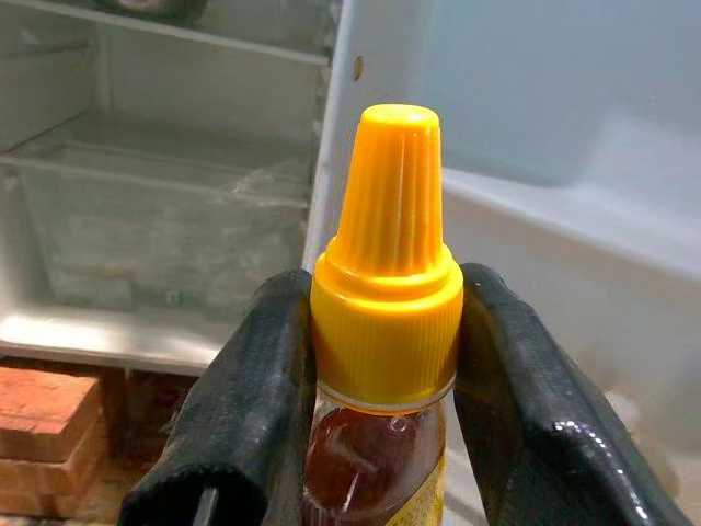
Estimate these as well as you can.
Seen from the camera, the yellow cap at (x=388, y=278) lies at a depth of 7.2 cm.
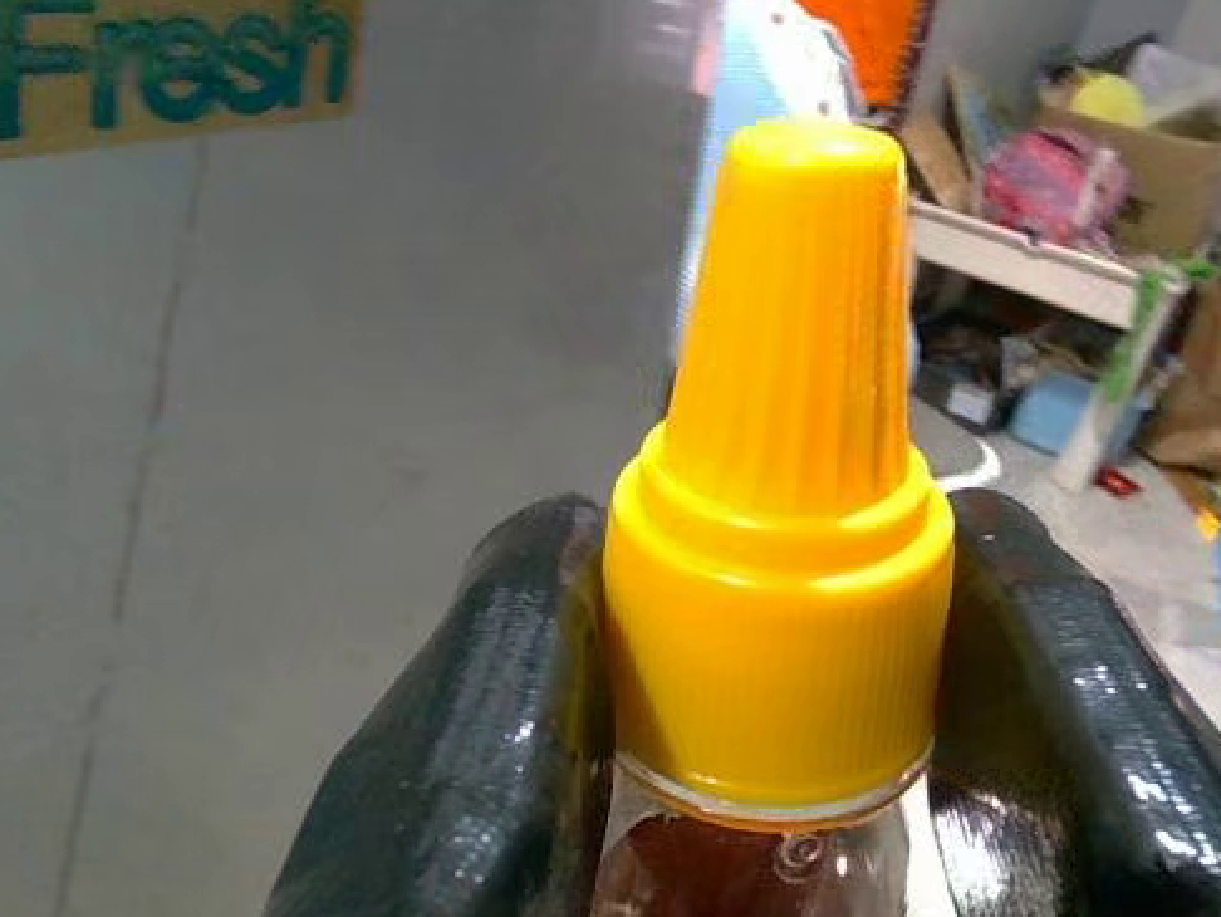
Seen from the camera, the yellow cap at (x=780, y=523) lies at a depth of 7.2 cm.
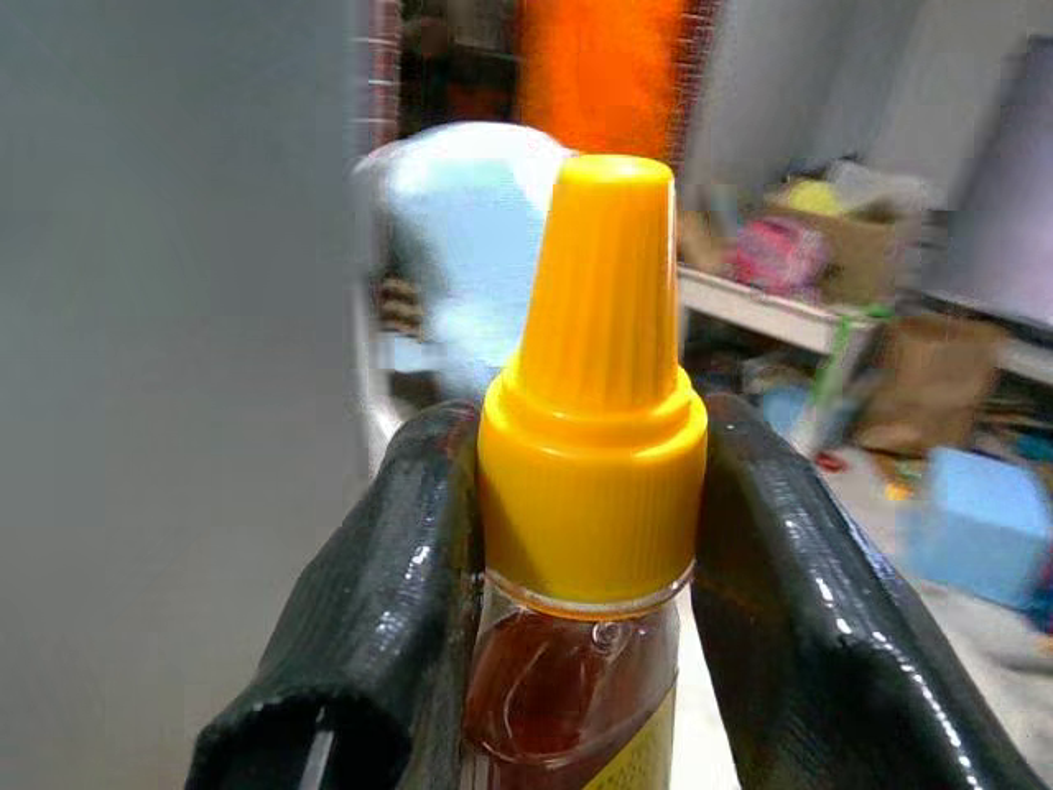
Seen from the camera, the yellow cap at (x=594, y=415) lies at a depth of 7.2 cm.
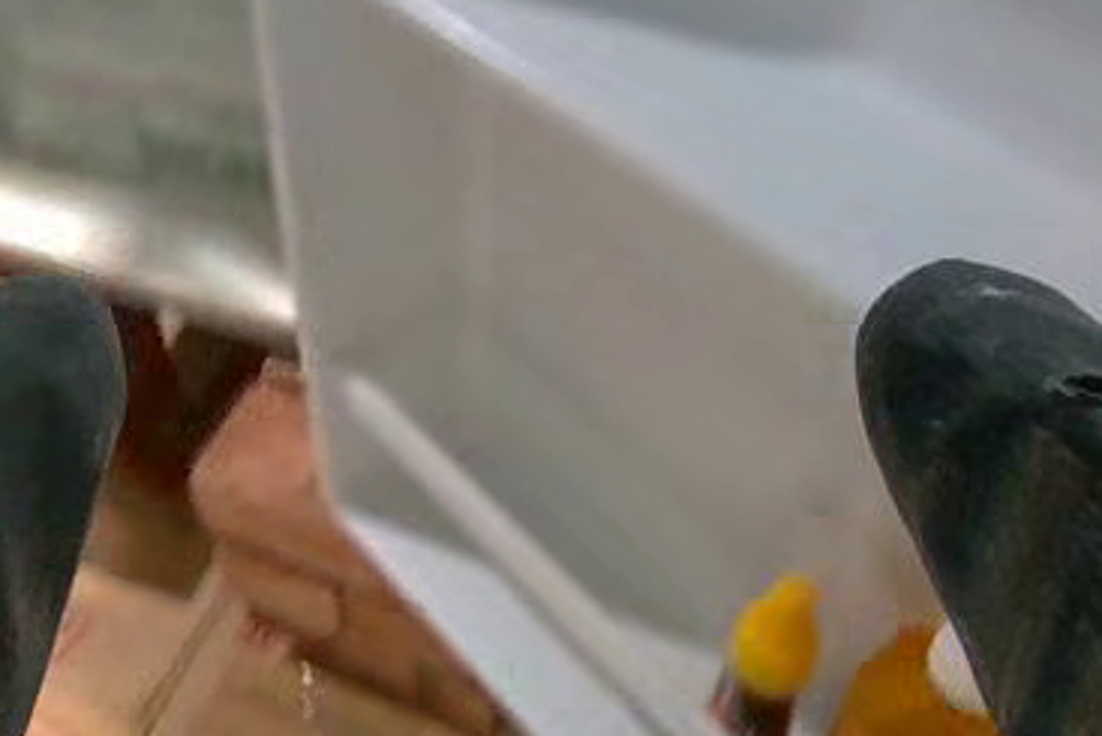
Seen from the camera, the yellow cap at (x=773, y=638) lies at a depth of 43.6 cm.
